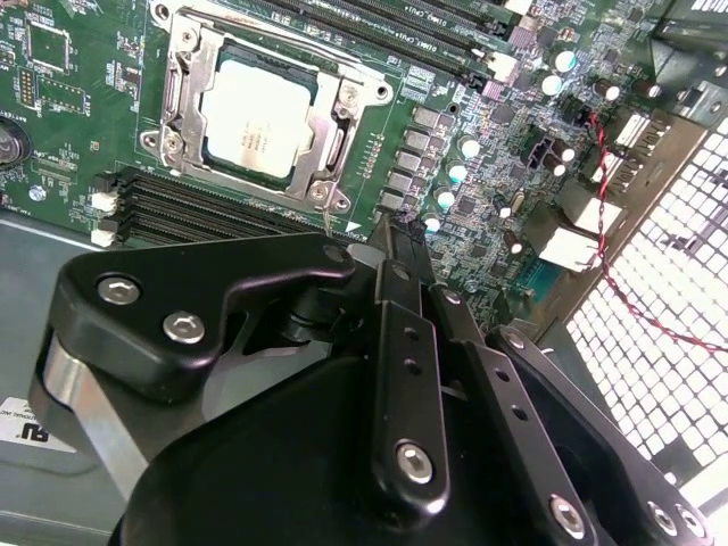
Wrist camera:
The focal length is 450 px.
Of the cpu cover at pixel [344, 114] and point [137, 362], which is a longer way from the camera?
The cpu cover at pixel [344, 114]

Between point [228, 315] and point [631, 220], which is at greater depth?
Point [631, 220]

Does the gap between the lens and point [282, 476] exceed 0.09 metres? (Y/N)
N

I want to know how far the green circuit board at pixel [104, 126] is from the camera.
0.206 metres

